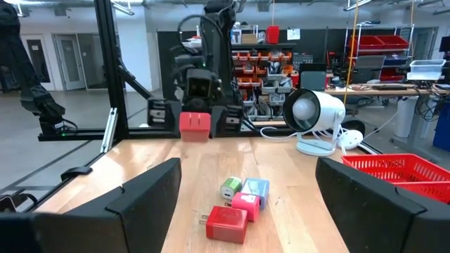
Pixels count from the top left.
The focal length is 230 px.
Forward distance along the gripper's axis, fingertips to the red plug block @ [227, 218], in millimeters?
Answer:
Looking down the gripper's axis, the fingertips are behind the red plug block @ [227, 218] by 161 mm.
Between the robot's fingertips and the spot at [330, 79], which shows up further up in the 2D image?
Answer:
In the 2D image, the spot at [330, 79] appears further up.
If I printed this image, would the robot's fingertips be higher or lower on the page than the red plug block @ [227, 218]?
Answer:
In the image, the robot's fingertips appear higher than the red plug block @ [227, 218].
